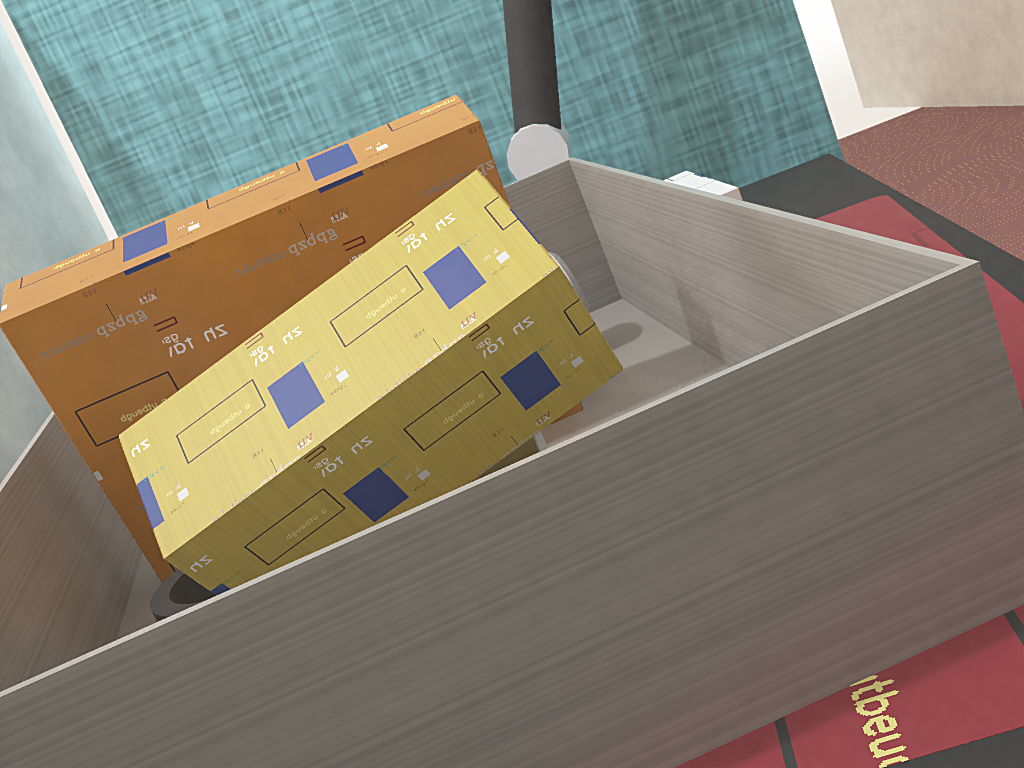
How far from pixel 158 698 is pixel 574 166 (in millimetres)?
649

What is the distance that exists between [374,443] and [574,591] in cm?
12.1

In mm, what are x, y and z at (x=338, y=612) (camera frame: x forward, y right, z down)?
(398, -54, 71)

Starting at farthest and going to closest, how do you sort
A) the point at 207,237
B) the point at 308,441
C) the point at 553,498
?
the point at 207,237 → the point at 308,441 → the point at 553,498

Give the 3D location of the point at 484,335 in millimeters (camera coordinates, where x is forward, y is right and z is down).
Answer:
(486, -10, -18)

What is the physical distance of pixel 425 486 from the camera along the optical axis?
1.724 ft

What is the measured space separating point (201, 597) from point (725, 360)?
0.335 m

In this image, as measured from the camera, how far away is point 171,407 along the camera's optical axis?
1.730 feet

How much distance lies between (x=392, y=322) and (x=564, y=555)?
0.138 m

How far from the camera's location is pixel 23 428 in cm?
98.2

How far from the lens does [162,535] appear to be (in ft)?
1.610

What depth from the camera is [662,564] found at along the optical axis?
0.413m

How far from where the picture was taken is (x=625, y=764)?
42.7 centimetres

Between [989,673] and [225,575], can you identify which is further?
[225,575]

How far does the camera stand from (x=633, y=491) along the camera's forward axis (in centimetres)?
40.6

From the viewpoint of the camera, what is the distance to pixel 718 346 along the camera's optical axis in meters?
0.772

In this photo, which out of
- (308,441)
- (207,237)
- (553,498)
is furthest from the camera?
(207,237)

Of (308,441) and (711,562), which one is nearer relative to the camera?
(711,562)

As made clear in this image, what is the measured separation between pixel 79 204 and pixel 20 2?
191mm

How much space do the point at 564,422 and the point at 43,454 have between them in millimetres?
310

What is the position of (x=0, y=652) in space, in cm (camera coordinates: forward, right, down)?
(57.2, -22.8, 11.9)

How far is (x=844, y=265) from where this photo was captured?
1.680 ft

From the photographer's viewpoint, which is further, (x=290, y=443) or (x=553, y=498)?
(x=290, y=443)
